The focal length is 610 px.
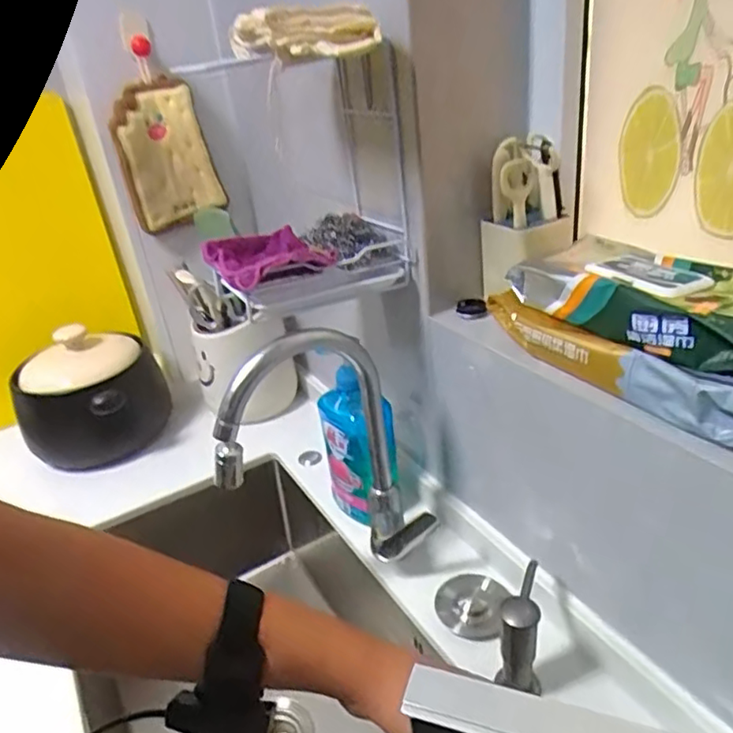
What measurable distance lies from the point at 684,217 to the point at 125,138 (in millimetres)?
780

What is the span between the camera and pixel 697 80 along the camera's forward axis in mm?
551

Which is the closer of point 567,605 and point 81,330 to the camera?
point 567,605

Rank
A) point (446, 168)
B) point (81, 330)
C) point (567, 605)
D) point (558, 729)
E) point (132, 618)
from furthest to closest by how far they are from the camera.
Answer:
point (81, 330), point (446, 168), point (567, 605), point (132, 618), point (558, 729)

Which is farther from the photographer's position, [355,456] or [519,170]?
[355,456]

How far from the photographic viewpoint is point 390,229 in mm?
708

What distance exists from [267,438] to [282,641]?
0.660 metres

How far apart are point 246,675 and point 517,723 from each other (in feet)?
0.587

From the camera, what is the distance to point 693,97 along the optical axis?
1.829 feet

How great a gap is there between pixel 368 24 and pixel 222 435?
1.295 ft

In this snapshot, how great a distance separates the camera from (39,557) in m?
0.386

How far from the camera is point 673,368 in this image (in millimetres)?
467

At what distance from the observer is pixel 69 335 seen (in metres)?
1.008

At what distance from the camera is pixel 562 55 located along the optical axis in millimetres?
592

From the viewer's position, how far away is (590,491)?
2.063ft

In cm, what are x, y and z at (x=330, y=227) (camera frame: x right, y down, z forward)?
(-4.1, -15.7, 69.3)

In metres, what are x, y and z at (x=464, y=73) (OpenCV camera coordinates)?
(0.130, -0.389, 0.813)

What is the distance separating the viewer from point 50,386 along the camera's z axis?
977mm

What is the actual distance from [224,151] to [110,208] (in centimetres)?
25.0

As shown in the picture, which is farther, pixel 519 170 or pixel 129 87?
pixel 129 87

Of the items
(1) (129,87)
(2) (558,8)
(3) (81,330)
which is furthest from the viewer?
(3) (81,330)

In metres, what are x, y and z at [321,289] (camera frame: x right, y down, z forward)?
(-0.051, -0.087, 0.693)

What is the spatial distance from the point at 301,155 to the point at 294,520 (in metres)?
0.614
